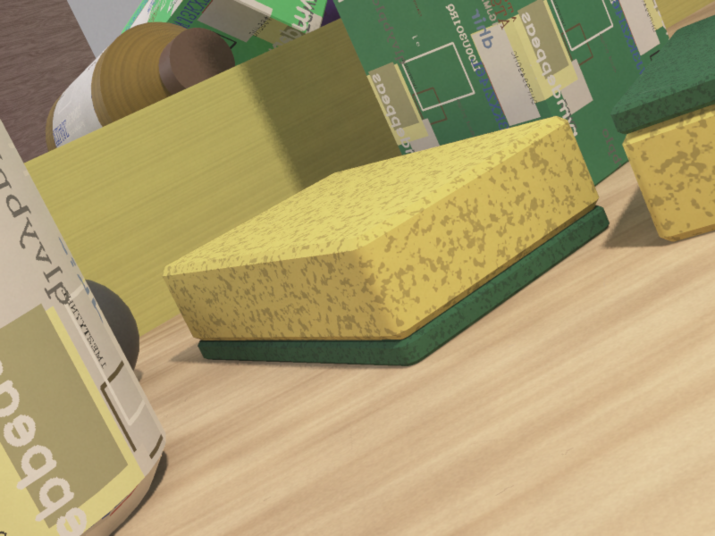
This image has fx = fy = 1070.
Estimate depth: the sponge at (391, 252). Give it in meters. Round it.
0.23 m

What's the spatial distance between point (378, 280) and point (450, 244) in meters? Round it.
0.02 m

Point (309, 107) — depth in meters? Round it.
0.44 m

